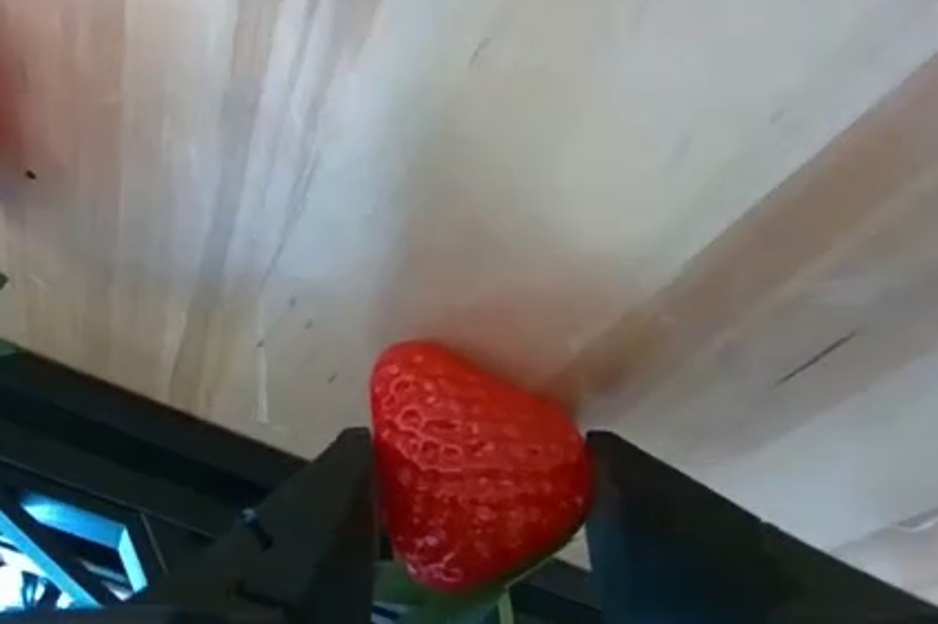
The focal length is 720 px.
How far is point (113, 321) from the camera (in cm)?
12.1
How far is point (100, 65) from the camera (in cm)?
8.1
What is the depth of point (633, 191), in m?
0.081
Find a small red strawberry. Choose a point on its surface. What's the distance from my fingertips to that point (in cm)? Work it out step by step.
Where the fingertips would meet: pixel (480, 461), depth ≈ 11.0 cm
Small red strawberry: pixel (474, 459), depth ≈ 9.4 cm
Ahead = object depth − fingertip depth = 9.4 − 11.0 = -1.6 cm
Right of the fingertips ≈ -0.2 cm
Down from the fingertips ≈ -0.3 cm
Total distance = √(ahead² + right² + down²) = √((-1.6)² + (-0.2)² + (-0.3)²) = 1.6 cm
